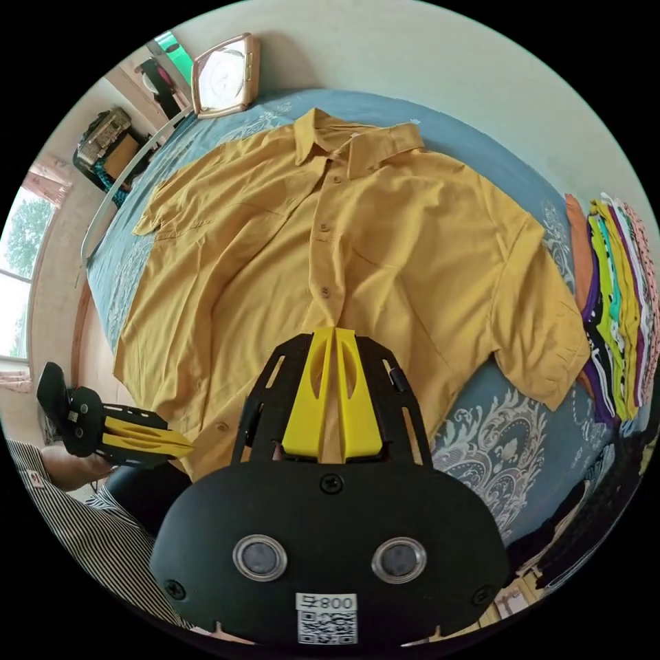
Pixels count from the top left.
Calculate the distance from the point at [221, 324] to the point at [277, 252]. Report lengths in meters. No need to be exact. Leave out the unit.
0.14

Depth of the point at [221, 324] from the viewer (meters)? No need to be exact. Leave out the unit.
0.27

What's the camera's distance to the point at [386, 205] (meters)? No need to be exact. Leave out the unit.
0.25

How far is the point at [201, 414] from where the picture was taken (meters)? No need to be exact. Leave out the unit.
0.26

What's the range from the camera to the point at [487, 427] (meters)? No need to be exact. Leave out the unit.
0.21

I'm wondering how far the point at [487, 427] is from the point at [196, 317]. Report lengths in meters. No need to be exact. Leave out the unit.
0.47

